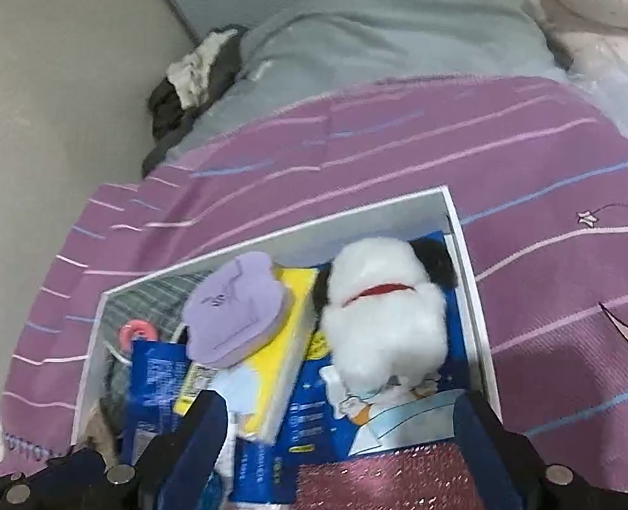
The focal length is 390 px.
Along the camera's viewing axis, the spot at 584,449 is 119 millimetres out.
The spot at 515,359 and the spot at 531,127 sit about 148 millimetres from each other.
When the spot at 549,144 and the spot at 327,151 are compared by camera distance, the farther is the spot at 327,151.
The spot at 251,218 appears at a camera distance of 281 millimetres.
